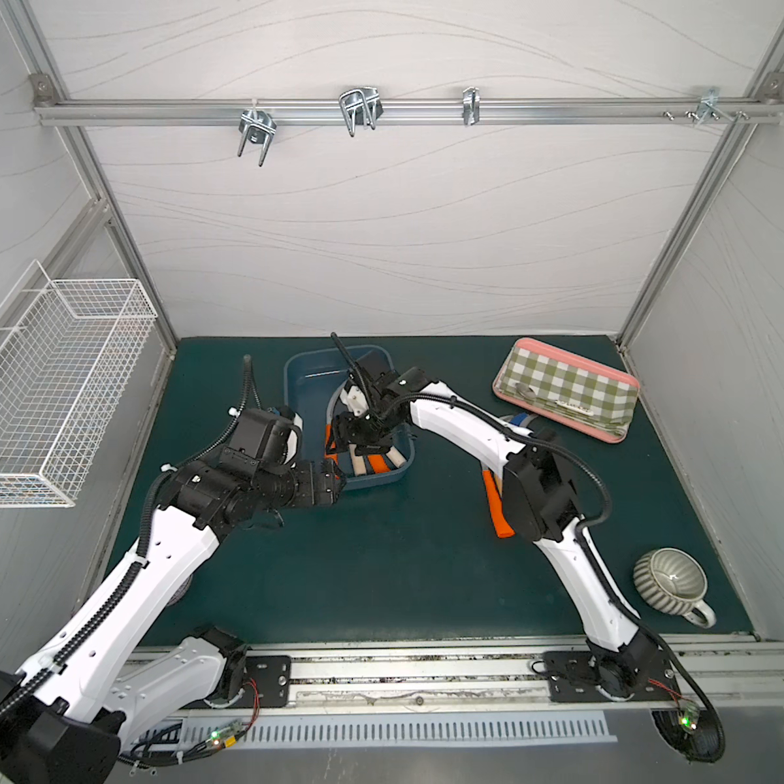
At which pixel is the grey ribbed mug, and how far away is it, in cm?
(672, 579), 84.9 cm
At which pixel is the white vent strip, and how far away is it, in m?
(261, 730), 0.712 m
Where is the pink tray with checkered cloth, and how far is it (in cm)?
(571, 389), 113.2 cm
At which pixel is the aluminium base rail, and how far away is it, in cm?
(571, 674), 75.1 cm
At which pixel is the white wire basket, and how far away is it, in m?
(19, 417), 0.690 m
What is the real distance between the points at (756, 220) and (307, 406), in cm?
93.5
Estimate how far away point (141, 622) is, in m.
0.444
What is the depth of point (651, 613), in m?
0.807
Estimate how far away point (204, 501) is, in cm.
50.1
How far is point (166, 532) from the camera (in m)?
0.477
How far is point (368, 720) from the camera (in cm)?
72.1
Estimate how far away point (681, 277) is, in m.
1.072
